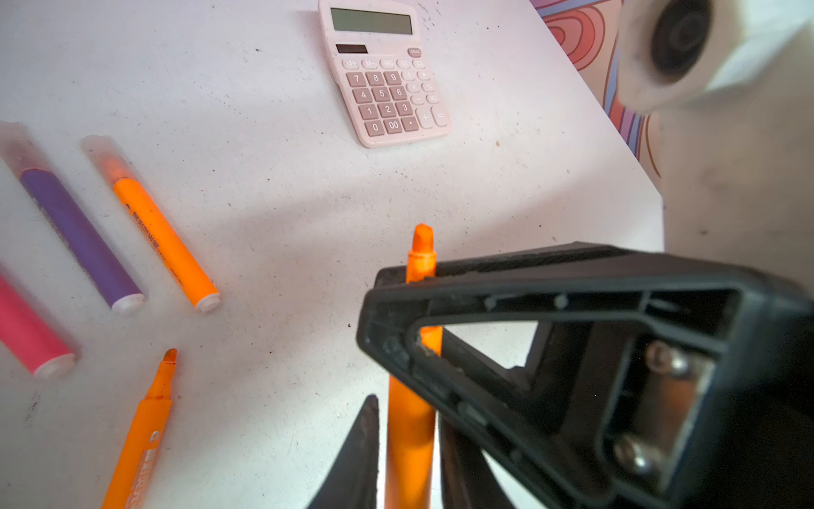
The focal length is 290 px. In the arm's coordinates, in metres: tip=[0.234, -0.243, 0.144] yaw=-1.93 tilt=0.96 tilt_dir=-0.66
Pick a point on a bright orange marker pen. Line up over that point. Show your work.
Bright orange marker pen: at (185, 269)
Going straight down, the gripper lands at: (407, 414)
Offset right in the picture ≈ -0.107 m
Offset up in the picture ≈ 0.074 m
Picture right, in the arm's axes = (cos(yaw), sin(yaw)) = (cos(-1.93), sin(-1.93)) = (-0.352, -0.936)
Picture up, in the arm's axes = (-sin(yaw), cos(yaw)) = (0.936, -0.352)
Move = offset right × picture right + offset up × picture up = -0.107 × (-0.352, -0.936) + 0.074 × (0.936, -0.352) = (0.107, 0.074) m
New position = tip + move = (0.234, -0.243) + (0.107, 0.074) = (0.341, -0.169) m
Distance to move = √(0.107² + 0.074²) = 0.130 m
Lined up before the move (within 0.02 m)? 0.130 ≥ 0.02, so no
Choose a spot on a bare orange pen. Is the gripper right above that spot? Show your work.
Bare orange pen: at (137, 460)
Going straight down, the gripper lands at: (407, 414)
Offset right in the picture ≈ -0.102 m
Offset up in the picture ≈ -0.023 m
Picture right, in the arm's axes = (cos(yaw), sin(yaw)) = (cos(-1.93), sin(-1.93)) = (-0.352, -0.936)
Picture up, in the arm's axes = (-sin(yaw), cos(yaw)) = (0.936, -0.352)
Move = offset right × picture right + offset up × picture up = -0.102 × (-0.352, -0.936) + (-0.023) × (0.936, -0.352) = (0.014, 0.104) m
New position = tip + move = (0.234, -0.243) + (0.014, 0.104) = (0.248, -0.139) m
Distance to move = √(0.014² + 0.104²) = 0.105 m
Lined up (within 0.02 m)? 0.105 ≥ 0.02, so no
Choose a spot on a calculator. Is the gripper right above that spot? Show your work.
Calculator: at (377, 59)
Going straight down, the gripper lands at: (407, 414)
Offset right in the picture ≈ 0.006 m (measured parallel to the ground, though from here the point appears left of the landing spot)
Offset up in the picture ≈ 0.308 m
Picture right, in the arm's axes = (cos(yaw), sin(yaw)) = (cos(-1.93), sin(-1.93)) = (-0.352, -0.936)
Picture up, in the arm's axes = (-sin(yaw), cos(yaw)) = (0.936, -0.352)
Move = offset right × picture right + offset up × picture up = 0.006 × (-0.352, -0.936) + 0.308 × (0.936, -0.352) = (0.286, -0.114) m
New position = tip + move = (0.234, -0.243) + (0.286, -0.114) = (0.520, -0.357) m
Distance to move = √(0.286² + (-0.114)²) = 0.308 m
Lined up (within 0.02 m)? 0.308 ≥ 0.02, so no
